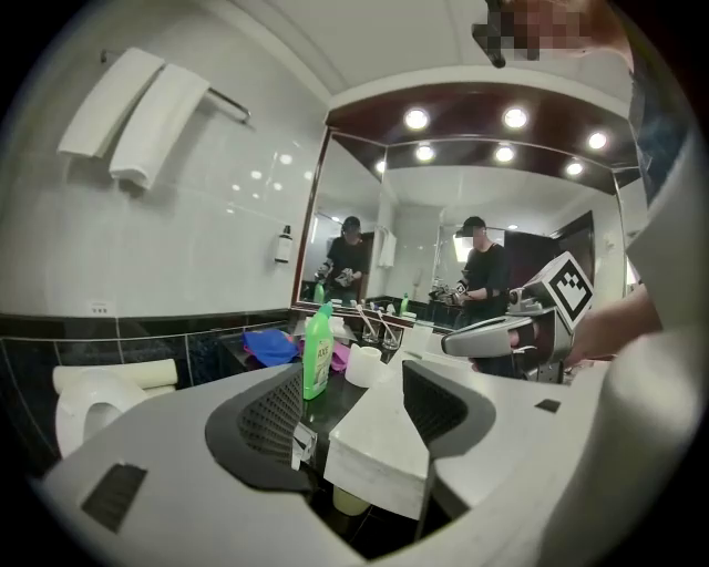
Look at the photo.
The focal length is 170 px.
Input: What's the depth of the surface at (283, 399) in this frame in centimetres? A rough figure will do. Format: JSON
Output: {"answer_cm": 7}
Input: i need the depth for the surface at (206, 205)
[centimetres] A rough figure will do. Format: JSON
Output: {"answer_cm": 43}
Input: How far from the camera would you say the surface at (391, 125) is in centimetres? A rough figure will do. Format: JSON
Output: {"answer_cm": 76}
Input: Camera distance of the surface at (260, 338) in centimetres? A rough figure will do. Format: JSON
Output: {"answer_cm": 49}
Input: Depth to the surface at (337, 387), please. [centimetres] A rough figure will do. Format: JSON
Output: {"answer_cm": 41}
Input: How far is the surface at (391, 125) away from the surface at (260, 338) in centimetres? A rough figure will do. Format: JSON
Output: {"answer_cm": 124}
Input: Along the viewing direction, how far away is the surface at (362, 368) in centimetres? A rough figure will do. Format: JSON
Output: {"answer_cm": 43}
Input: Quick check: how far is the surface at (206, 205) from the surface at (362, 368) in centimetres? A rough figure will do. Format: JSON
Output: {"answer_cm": 72}
